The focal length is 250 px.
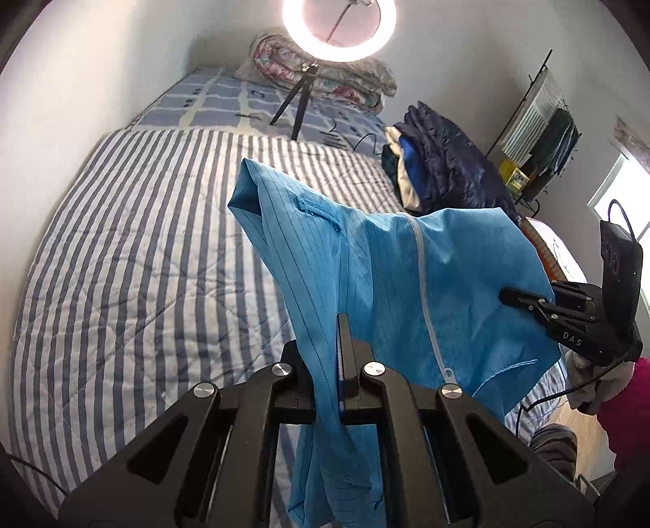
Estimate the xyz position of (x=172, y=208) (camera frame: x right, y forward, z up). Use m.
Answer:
(-0.207, 0.290, 0.067)

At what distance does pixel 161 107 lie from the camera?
0.51 m

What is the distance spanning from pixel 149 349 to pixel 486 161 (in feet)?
2.51

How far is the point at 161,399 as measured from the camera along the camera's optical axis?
0.514 ft

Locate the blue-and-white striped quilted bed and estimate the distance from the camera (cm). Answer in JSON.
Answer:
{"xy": [134, 252], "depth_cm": 22.9}

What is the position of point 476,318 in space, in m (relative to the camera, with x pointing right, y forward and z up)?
(0.122, 0.173, -0.048)

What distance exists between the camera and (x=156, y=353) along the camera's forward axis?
0.589 ft

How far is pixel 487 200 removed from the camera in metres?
0.43

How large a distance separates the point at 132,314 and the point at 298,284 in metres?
0.21

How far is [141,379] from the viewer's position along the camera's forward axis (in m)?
0.16

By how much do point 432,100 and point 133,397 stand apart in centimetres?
216.7

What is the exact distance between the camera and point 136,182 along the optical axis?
0.958ft

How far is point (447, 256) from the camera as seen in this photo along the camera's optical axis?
177 mm

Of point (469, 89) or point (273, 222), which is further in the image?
point (469, 89)

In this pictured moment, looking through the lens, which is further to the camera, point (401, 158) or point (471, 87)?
point (471, 87)

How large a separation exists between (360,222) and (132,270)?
0.24 meters

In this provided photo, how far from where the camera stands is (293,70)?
0.86 metres

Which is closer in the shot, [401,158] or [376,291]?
[376,291]
